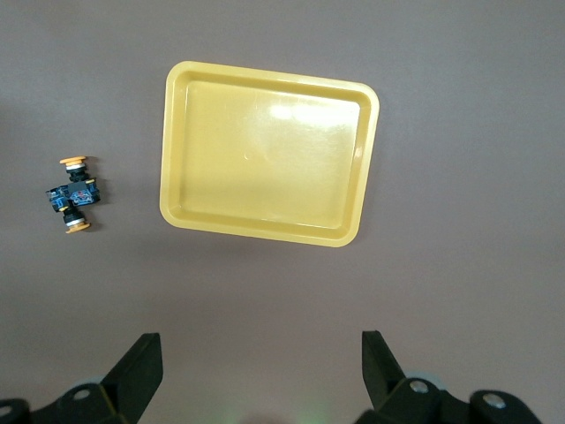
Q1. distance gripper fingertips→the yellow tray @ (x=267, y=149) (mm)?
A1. 438 mm.

